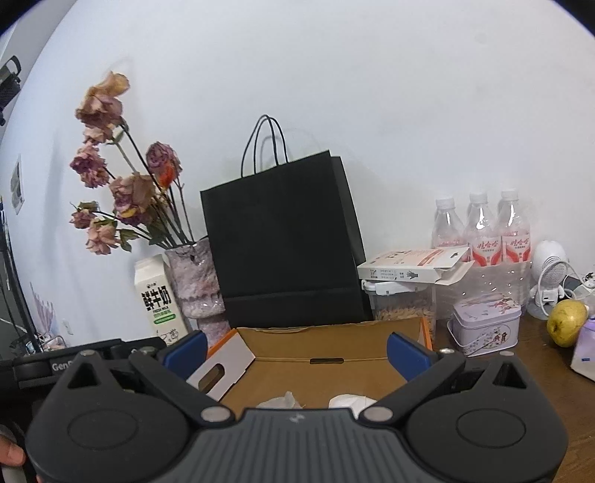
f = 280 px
camera-to-spot at pixel (343, 131) distance = 45 centimetres.
the spot at pixel (298, 151) distance to camera = 49 centimetres.
the spot at pixel (339, 212) observed depth = 37 centimetres.
camera proximity the spot at pixel (464, 320) vs the spot at pixel (315, 74) = The spot at pixel (464, 320).
the spot at pixel (292, 194) depth (from camera) = 40 centimetres.
the spot at pixel (369, 368) range from camera = 40 centimetres.
